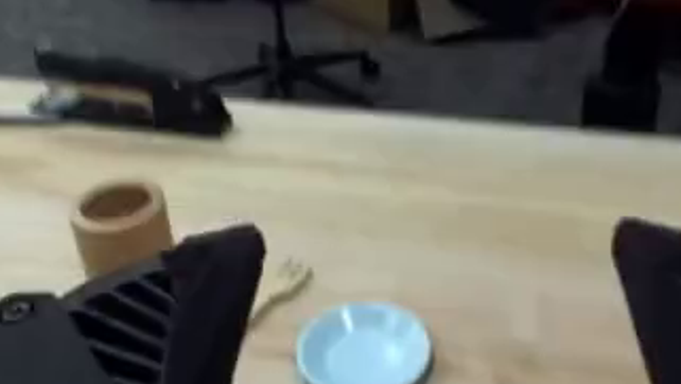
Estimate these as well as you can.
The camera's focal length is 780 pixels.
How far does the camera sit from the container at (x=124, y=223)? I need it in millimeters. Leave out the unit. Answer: 502
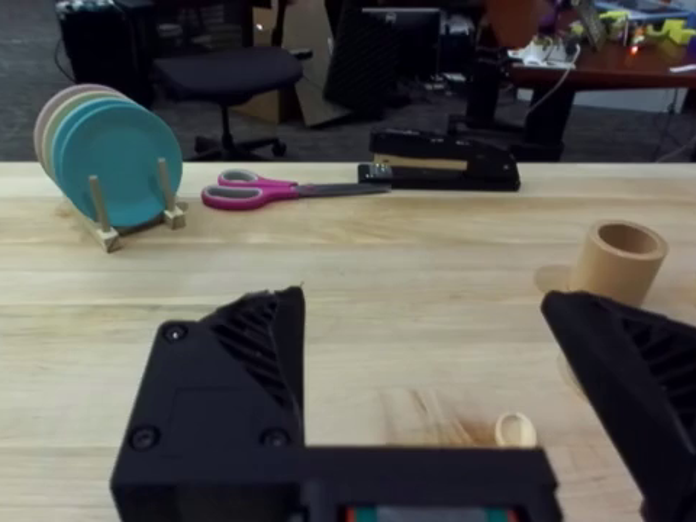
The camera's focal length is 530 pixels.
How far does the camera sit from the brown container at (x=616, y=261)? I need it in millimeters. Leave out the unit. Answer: 429
